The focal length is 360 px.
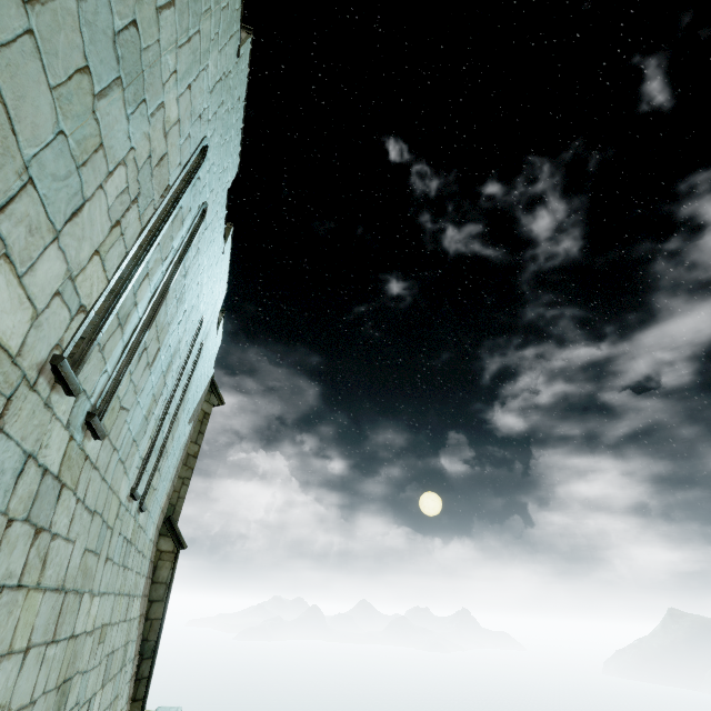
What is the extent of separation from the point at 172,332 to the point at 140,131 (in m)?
3.16

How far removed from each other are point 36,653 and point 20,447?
6.04ft

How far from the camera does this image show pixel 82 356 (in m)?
2.85

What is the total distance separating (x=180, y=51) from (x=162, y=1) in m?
0.55

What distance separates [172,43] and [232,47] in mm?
2258

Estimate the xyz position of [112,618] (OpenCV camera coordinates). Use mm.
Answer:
(-3481, 3767, 5098)

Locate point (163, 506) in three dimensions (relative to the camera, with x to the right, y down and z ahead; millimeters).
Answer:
(-4767, 3745, 8844)

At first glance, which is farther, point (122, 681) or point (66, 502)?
point (122, 681)

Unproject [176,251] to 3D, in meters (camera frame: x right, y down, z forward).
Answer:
(-2.29, -1.33, 4.55)

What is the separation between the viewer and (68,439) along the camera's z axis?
2.85m

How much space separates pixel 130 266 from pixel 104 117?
1.38 meters

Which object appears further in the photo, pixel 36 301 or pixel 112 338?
pixel 112 338

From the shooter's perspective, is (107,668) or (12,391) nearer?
(12,391)

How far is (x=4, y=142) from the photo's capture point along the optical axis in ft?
5.34

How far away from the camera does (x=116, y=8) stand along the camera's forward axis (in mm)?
2143

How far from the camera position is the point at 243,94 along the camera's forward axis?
20.0ft

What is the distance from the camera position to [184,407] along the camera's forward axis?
8188 millimetres

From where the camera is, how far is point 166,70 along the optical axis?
3018mm

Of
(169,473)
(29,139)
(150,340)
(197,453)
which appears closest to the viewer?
(29,139)

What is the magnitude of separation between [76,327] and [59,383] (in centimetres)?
42

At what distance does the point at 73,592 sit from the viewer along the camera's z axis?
3406 mm

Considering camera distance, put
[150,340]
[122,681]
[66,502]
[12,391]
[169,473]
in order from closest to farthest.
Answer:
[12,391] < [66,502] < [150,340] < [122,681] < [169,473]

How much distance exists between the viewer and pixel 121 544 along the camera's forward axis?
517 centimetres
